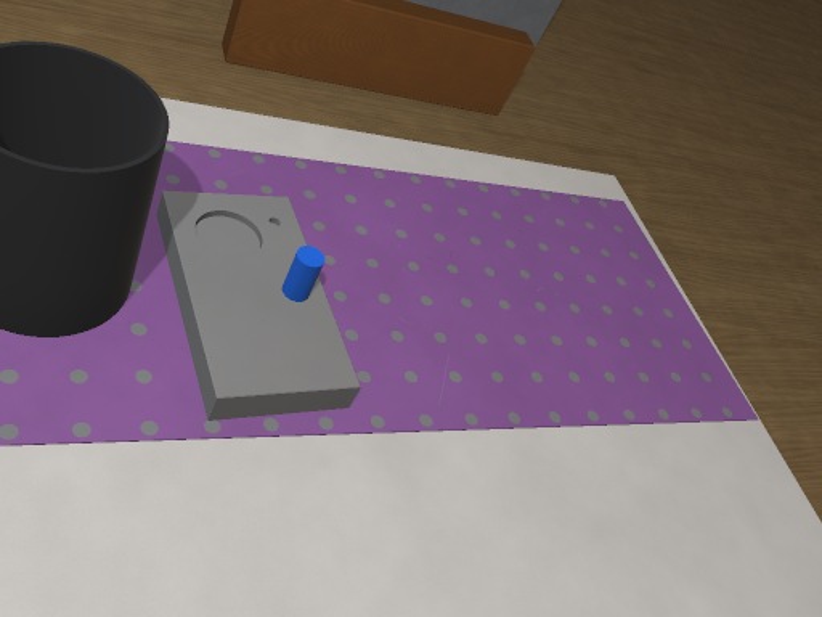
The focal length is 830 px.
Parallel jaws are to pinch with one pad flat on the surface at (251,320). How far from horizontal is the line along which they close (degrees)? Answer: 90 degrees
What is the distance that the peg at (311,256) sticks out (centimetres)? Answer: 3 centimeters
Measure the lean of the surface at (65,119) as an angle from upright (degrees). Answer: 0 degrees
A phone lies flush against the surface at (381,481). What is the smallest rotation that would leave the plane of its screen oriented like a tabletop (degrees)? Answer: 0 degrees
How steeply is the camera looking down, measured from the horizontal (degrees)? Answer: 42 degrees
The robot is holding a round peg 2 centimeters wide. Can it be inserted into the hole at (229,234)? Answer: yep
